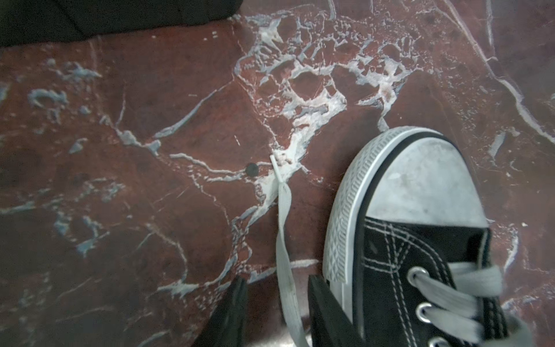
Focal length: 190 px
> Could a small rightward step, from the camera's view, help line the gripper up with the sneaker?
Yes
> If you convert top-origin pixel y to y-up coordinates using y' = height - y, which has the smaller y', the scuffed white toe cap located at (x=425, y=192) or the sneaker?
The sneaker
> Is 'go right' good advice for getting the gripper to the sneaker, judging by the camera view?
Yes
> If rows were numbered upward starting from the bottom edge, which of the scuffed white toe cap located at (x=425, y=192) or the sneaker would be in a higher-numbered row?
The scuffed white toe cap
